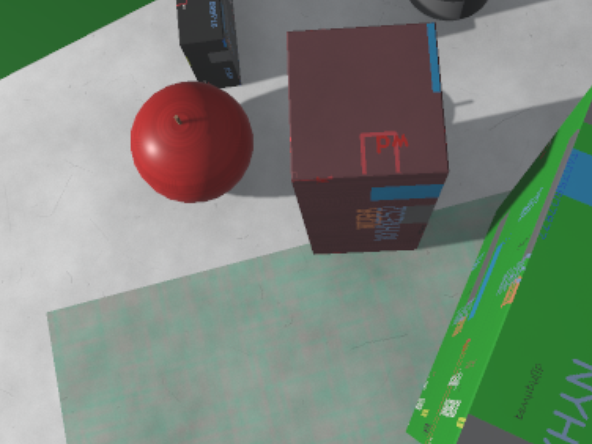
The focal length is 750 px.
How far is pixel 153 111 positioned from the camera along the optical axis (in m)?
0.473

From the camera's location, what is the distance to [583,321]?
0.895ft

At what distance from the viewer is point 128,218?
532 mm

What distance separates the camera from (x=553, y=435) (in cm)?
26.5

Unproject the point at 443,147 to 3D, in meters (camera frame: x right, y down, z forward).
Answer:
(0.066, -0.034, 0.332)

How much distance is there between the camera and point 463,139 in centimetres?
52.6

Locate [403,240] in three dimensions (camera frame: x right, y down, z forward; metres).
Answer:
(0.069, 0.011, 0.476)

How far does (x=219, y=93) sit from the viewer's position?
0.482 m

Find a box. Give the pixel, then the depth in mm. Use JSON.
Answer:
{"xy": [580, 306], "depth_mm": 274}

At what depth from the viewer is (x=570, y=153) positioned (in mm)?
287

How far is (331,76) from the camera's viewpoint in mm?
344
